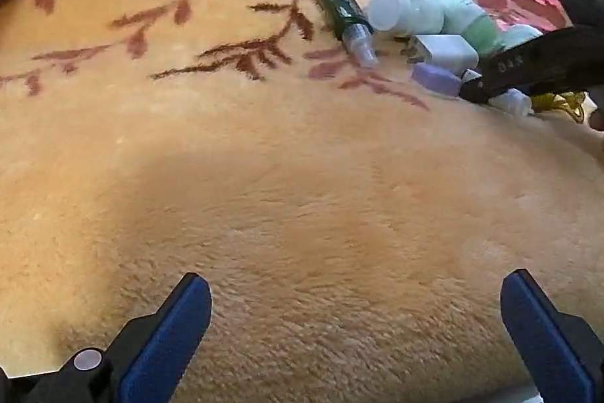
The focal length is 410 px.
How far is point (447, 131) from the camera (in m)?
0.218
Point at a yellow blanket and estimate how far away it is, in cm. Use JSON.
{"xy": [148, 110], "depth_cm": 17.9}
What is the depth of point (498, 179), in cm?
19.0
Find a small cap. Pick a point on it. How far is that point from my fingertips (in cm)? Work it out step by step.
Where the fingertips would meet: pixel (357, 277), depth ≈ 13.1 cm
Small cap: pixel (437, 80), depth ≈ 28.4 cm
Forward = object depth - fingertip depth = 28.4 - 13.1 = 15.3 cm
Right of the fingertips ≈ 5.8 cm
Down from the fingertips ≈ -10.0 cm
Total distance = √(forward² + right² + down²) = √(15.3² + 5.8² + (-10.0)²) = 19.2 cm
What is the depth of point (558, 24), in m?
0.567
